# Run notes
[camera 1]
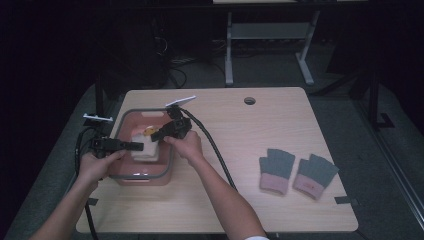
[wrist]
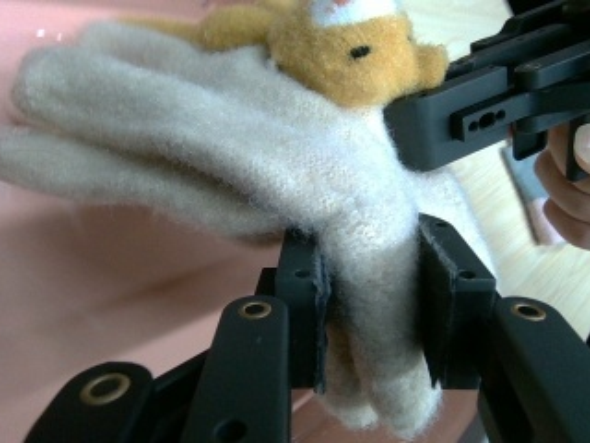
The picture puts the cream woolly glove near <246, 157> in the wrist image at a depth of 0.09 m.
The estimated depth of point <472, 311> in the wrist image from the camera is 0.07 m.
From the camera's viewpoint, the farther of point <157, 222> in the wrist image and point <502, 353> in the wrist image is point <157, 222> in the wrist image.
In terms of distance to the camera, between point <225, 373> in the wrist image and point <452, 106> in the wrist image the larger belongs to point <452, 106> in the wrist image.
